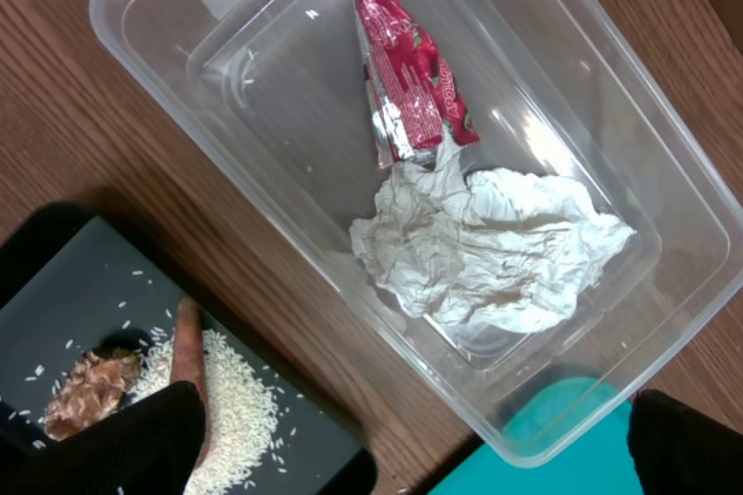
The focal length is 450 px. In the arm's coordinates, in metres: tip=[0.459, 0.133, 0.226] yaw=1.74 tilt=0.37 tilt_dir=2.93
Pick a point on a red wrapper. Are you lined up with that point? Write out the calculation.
Red wrapper: at (414, 98)
Where the gripper would land: (373, 268)
Error right in the image ≈ 0.024 m
Error up in the image ≈ 0.105 m
Image right, in the arm's axes = (cos(yaw), sin(yaw)) = (cos(1.74), sin(1.74)) = (-0.168, 0.986)
Image up, in the arm's axes = (-sin(yaw), cos(yaw)) = (-0.986, -0.168)
Move = error right * image right + error up * image up = 0.024 * (-0.168, 0.986) + 0.105 * (-0.986, -0.168) = (-0.108, 0.006) m
Goal = tip + move = (0.459, 0.133) + (-0.108, 0.006) = (0.351, 0.139) m
Length of the move = sqrt((-0.108)^2 + 0.006^2) = 0.108 m
Lined up (within 0.02 m)? 0.108 >= 0.02, so no
